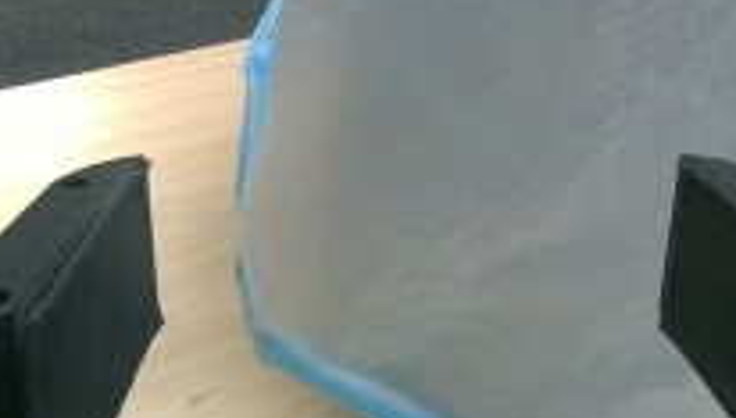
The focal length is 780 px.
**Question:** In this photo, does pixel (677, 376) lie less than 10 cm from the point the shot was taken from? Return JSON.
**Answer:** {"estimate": false}

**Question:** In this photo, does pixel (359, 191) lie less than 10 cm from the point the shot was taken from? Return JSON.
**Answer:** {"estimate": false}

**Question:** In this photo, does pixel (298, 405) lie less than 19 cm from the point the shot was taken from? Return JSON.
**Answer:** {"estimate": false}

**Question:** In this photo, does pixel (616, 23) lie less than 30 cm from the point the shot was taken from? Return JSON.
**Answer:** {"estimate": true}

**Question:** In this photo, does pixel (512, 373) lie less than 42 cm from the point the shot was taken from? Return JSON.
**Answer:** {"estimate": true}

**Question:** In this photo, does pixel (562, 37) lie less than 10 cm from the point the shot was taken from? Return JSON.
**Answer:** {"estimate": false}

